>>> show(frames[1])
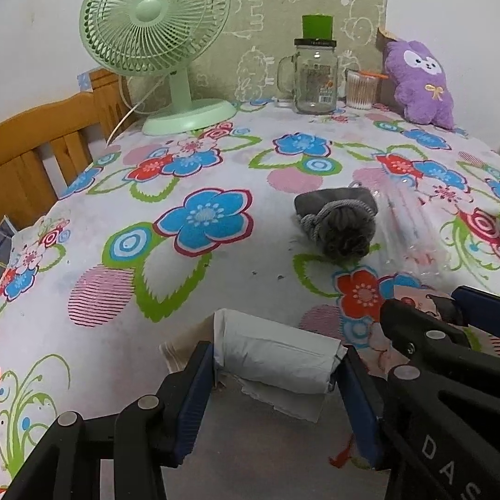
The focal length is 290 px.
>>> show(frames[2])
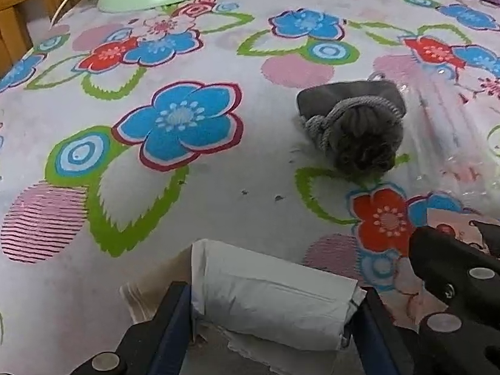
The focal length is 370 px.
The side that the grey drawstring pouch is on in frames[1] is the right.
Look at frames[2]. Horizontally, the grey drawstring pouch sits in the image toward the right.
